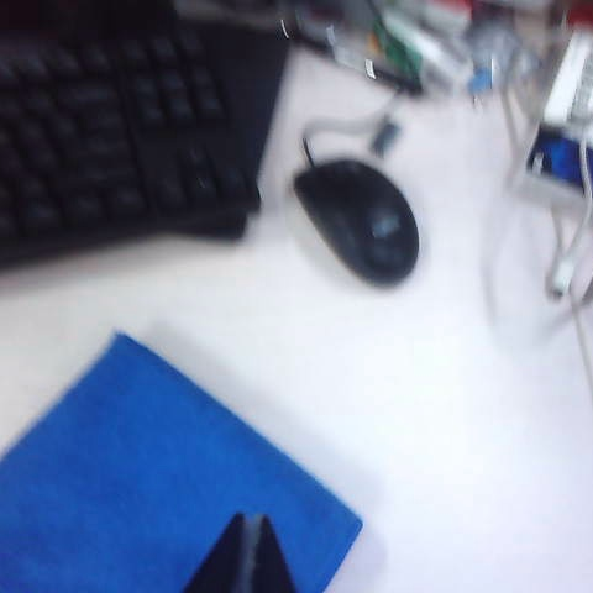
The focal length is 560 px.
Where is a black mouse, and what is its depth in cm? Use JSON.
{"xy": [360, 221], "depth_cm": 35.9}
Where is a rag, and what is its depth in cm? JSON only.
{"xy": [136, 483], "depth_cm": 28.7}
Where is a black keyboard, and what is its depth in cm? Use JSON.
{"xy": [62, 124], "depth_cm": 34.8}
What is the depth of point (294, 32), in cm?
47.3
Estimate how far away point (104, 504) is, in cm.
28.2
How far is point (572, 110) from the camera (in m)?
0.447
